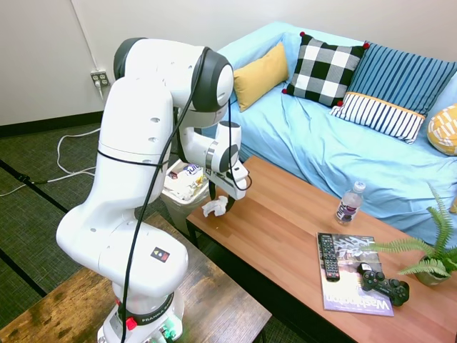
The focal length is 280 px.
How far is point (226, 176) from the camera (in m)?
0.945
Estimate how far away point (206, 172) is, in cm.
106.1
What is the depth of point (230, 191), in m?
0.981
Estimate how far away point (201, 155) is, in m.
0.836
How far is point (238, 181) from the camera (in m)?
0.944
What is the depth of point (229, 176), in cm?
93.6
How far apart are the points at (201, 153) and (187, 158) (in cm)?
5.1
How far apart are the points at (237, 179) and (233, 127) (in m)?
0.175
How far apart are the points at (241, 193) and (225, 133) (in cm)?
22.5
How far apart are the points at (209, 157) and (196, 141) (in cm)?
6.6
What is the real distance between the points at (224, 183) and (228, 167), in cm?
16.3
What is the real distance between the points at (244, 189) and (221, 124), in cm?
24.2
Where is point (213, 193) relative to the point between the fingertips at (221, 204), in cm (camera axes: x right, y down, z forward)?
-2.8, -4.2, 0.4
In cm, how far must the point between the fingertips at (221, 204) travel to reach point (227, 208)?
5.4
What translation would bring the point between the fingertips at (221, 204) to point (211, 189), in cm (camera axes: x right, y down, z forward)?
-3.6, -5.6, -0.5
